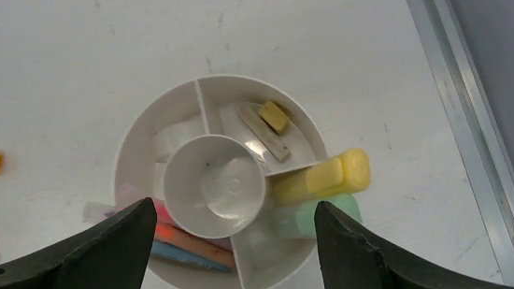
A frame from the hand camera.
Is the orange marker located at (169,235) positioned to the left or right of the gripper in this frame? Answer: Relative to my fingers, the orange marker located at (169,235) is on my left.
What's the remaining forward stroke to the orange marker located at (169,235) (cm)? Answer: The fingertips would come level with the orange marker located at (169,235) after a forward move of 4 cm.
